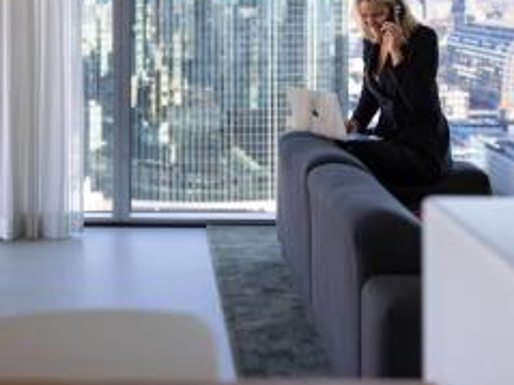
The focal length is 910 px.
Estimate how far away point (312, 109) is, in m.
4.83
